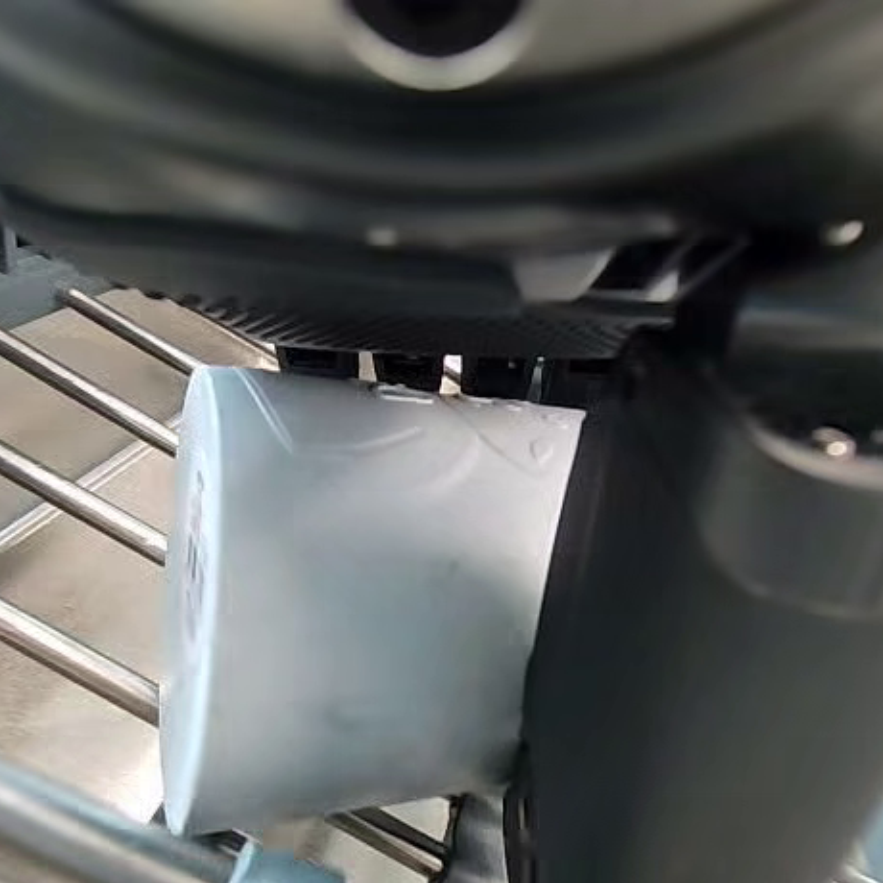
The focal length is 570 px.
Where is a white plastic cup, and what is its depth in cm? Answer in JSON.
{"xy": [361, 615], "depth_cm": 7.7}
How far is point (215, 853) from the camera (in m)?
0.081
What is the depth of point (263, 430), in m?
0.079
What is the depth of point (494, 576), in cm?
8.1
